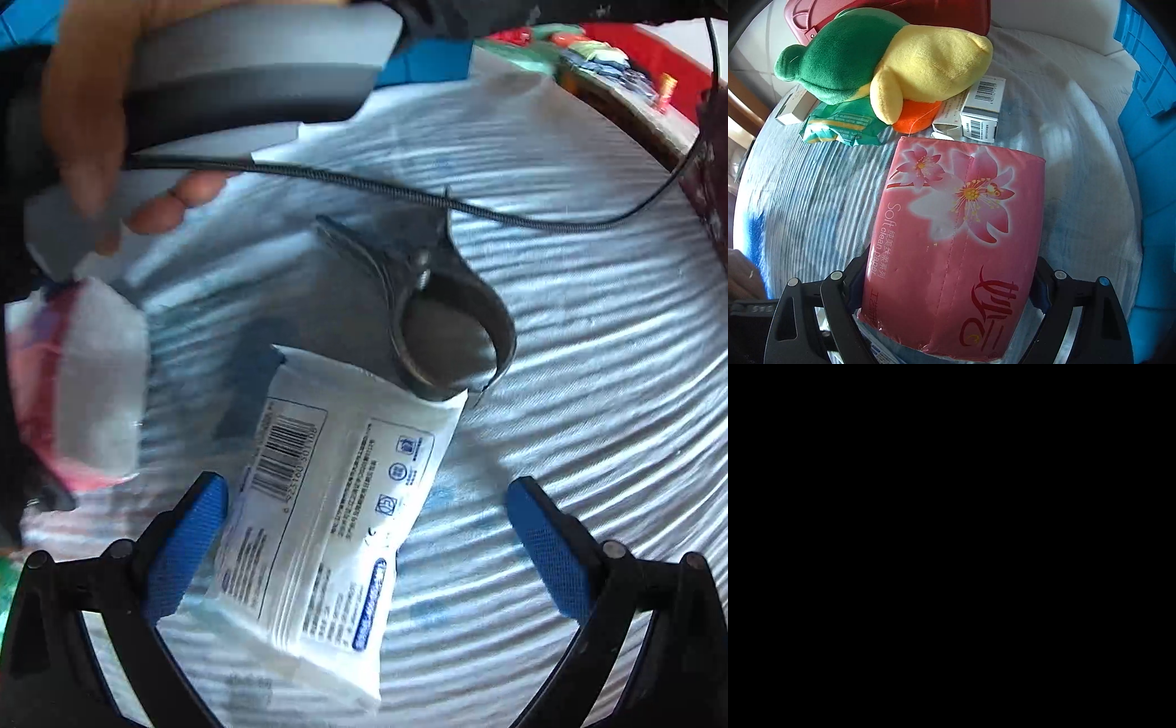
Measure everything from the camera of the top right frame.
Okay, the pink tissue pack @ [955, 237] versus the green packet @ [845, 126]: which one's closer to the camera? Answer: The pink tissue pack is closer to the camera.
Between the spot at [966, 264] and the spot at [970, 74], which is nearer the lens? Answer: That would be the spot at [966, 264].
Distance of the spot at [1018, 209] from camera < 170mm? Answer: Yes
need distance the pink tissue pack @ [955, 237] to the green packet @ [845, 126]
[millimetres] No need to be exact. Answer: 150mm or so.
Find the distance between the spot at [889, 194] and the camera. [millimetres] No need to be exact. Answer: 88mm from the camera.
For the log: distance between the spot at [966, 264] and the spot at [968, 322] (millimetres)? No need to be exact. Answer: Roughly 29mm.
